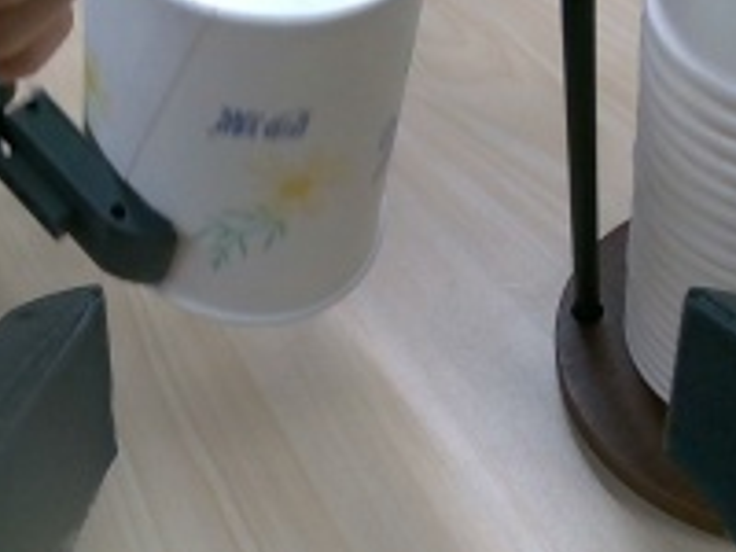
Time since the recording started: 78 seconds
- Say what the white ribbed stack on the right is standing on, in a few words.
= A dark brown round base.
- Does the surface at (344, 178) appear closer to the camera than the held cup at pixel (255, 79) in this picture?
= No
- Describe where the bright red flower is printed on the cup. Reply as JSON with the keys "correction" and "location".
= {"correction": "the flower is yellow, not red", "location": "on the side of the cup, near the green leaves"}
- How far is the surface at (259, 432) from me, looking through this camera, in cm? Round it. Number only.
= 24
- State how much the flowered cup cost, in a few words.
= Can't tell from the photo.
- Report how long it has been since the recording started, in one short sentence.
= It has been 78 seconds since the recording started.
